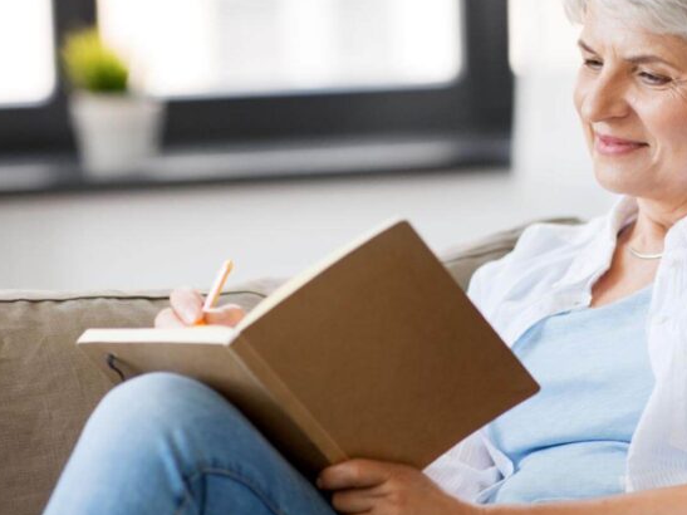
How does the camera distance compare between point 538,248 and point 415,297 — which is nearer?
point 415,297

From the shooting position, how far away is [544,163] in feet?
16.4

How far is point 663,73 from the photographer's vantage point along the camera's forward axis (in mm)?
3071

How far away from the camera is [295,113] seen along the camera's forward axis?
18.3ft

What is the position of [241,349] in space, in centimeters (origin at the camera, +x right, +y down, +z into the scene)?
(-8, 7, 237)

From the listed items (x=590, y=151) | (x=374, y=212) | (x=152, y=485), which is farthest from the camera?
(x=374, y=212)

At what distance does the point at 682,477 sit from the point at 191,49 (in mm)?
2881

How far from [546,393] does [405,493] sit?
0.50 metres

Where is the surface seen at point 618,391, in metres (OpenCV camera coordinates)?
(0.27, 0.13, 3.00)

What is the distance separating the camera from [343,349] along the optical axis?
2.49 metres

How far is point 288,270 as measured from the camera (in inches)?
205

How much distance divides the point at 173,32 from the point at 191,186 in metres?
0.51

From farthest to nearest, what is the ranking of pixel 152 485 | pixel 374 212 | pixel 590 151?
pixel 374 212, pixel 590 151, pixel 152 485

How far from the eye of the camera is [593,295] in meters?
3.27

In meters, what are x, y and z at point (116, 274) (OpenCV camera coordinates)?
(-0.38, 0.03, 5.13)

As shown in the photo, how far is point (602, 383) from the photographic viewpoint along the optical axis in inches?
119

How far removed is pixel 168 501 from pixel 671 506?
0.50m

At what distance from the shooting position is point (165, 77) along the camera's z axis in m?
5.59

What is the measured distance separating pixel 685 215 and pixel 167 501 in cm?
100

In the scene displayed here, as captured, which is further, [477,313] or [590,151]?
[590,151]

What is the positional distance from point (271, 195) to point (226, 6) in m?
0.51

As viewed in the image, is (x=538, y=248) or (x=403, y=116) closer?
(x=538, y=248)

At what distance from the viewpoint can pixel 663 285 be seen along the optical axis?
10.00ft
